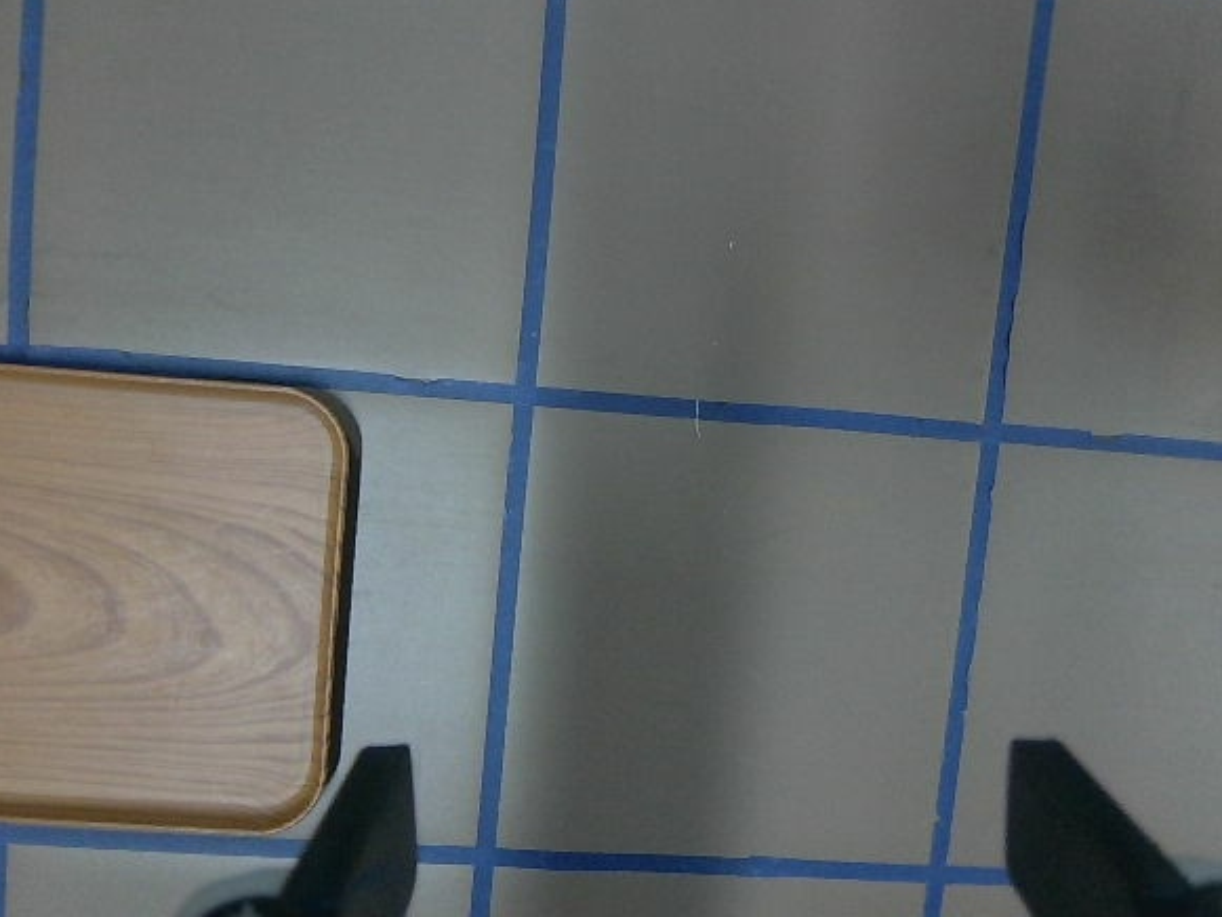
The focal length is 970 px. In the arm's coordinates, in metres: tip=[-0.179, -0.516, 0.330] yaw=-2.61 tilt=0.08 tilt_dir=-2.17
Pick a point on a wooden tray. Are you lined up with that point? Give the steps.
Wooden tray: pixel (148, 526)
Spot straight below the gripper: (604, 483)
Offset right in the picture ≈ -0.223 m
Offset up in the picture ≈ -0.016 m
Picture right, in the arm's axes = (cos(yaw), sin(yaw)) = (cos(-2.61), sin(-2.61)) = (-0.862, -0.507)
Picture up, in the arm's axes = (-sin(yaw), cos(yaw)) = (0.507, -0.862)
Move = offset right × picture right + offset up × picture up = -0.223 × (-0.862, -0.507) + (-0.016) × (0.507, -0.862) = (0.184, 0.127) m
Goal = tip + move = (-0.179, -0.516) + (0.184, 0.127) = (0.005, -0.389) m
Length of the move = √(0.184² + 0.127²) = 0.224 m
Lined up (within 0.02 m)? 0.224 ≥ 0.02, so no
